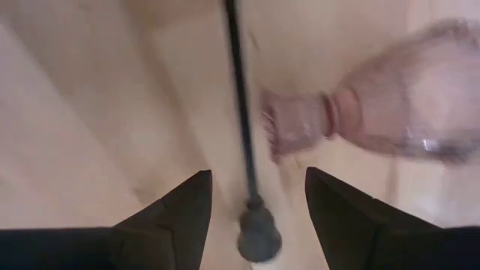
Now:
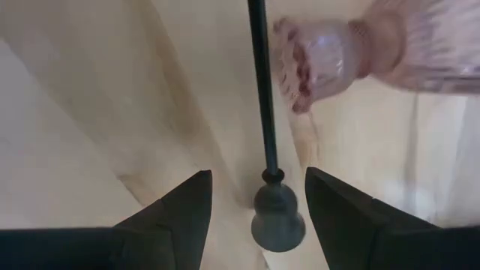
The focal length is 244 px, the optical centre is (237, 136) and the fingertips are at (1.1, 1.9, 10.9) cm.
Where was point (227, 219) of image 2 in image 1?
[220, 232]
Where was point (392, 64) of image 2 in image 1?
[353, 129]
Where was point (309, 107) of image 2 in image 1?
[285, 153]
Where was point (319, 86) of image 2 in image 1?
[290, 142]
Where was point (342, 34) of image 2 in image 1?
[308, 104]
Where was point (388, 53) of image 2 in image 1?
[349, 121]
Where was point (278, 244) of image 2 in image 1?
[258, 255]
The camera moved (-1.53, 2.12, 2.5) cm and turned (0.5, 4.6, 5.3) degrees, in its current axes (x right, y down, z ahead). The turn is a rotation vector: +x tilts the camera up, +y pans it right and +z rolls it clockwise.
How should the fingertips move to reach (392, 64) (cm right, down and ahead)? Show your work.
In image 1: (353, 129)
Lens distortion: small
Corrected for the turn = (353, 129) rotated by (-0.5, -4.6, -5.3) degrees = (329, 122)
Parallax in x = 329 - 392 = -63 px
Pixels from centre = 329 - 237 = 92 px
Depth = (focal length · move right - pixels from centre · move ahead) / parallax = (244 · (-1.53) - 92 · 2.5) / (-63) = (-373.32 - 230) / (-63) = -603.32 / (-63) = 9.6 cm
Right of the camera = (x - centre x) · depth / focal length = (392 - 237) · 9.6 / 244 = 6.1 cm
Down from the camera = (y - centre y) · depth / focal length = (64 - 136) · 9.6 / 244 = -2.8 cm
Offset = (right, down, depth) - fingertips = (6.1, -2.8, 9.6) - (1.1, 1.9, 10.9) = (5.0, -4.7, -1.3) cm
Is that point where the fingertips would close? no
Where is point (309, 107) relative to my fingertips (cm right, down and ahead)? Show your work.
In image 1: (285, 153)
Lens distortion: small
Corrected for the turn = (285, 153) rotated by (-0.5, -4.6, -5.3) degrees = (266, 151)
Parallax in y = 151 - 107 = 44 px
Pixels from centre = 151 - 136 = 15 px
Depth = (focal length · move down - pixels from centre · move ahead) / parallax = (244 · 2.12 - 15 · 2.5) / 44 = (517.28 - 37.5) / 44 = 479.78 / 44 = 10.9 cm
Right of the camera = (x - centre x) · depth / focal length = (309 - 237) · 10.9 / 244 = 3.2 cm
Down from the camera = (y - centre y) · depth / focal length = (107 - 136) · 10.9 / 244 = -1.3 cm
Offset = (right, down, depth) - fingertips = (3.2, -1.3, 10.9) - (1.1, 1.9, 10.9) = (2.1, -3.2, 0.0) cm
Is that point where the fingertips would close? no
